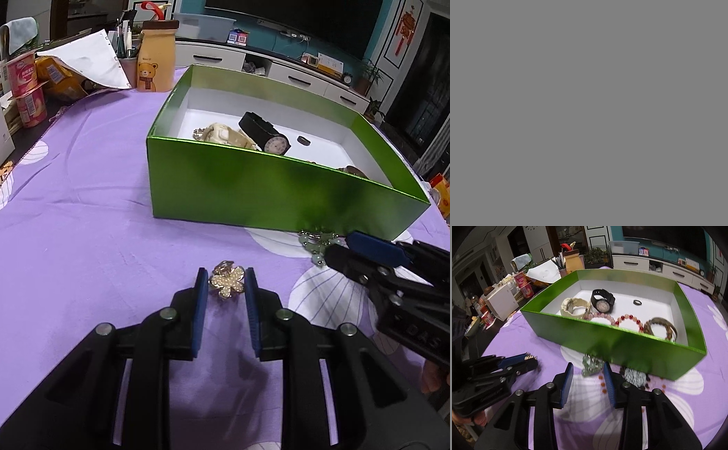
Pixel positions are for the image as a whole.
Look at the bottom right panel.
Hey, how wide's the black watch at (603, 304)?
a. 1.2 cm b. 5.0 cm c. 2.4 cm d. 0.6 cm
b
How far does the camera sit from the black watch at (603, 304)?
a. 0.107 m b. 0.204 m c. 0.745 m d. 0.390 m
b
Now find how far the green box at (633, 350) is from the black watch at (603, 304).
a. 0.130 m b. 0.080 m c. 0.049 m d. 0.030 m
a
